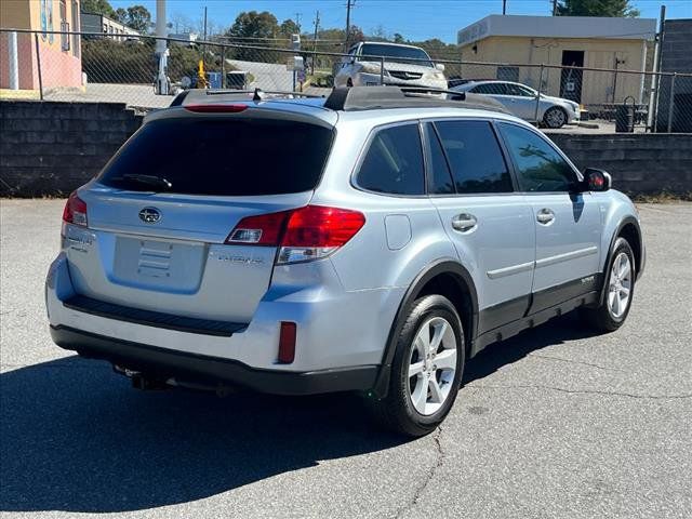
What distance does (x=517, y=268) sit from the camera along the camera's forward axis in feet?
16.4

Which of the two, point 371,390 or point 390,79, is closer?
point 371,390

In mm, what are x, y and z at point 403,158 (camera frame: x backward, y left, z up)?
(-4320, -322, 563)

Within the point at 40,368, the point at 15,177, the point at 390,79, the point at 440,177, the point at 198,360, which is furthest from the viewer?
the point at 390,79

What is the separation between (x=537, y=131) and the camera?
18.9ft

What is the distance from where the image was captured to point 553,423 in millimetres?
4559

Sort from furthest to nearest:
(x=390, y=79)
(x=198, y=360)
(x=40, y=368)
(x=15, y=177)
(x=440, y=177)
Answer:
(x=390, y=79), (x=15, y=177), (x=40, y=368), (x=440, y=177), (x=198, y=360)

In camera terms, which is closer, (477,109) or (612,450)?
(612,450)

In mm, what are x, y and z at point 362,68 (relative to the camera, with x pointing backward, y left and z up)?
(-17203, -372, 4232)

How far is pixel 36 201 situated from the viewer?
504 inches

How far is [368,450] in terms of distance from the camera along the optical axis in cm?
420

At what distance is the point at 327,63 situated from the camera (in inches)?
959

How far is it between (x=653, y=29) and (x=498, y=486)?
42329 mm

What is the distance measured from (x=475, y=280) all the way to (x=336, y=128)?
4.24 feet

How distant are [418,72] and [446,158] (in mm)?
12956

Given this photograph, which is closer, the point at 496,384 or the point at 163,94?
the point at 496,384

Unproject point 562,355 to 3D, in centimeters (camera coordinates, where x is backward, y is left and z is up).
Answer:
(-592, -165, -73)

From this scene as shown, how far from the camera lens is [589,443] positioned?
4.29 meters

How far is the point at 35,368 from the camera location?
538 cm

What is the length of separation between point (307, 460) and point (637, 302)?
4704mm

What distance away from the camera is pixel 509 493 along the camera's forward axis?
372 centimetres

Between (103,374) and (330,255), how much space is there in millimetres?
2461

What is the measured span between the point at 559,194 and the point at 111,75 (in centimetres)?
1606
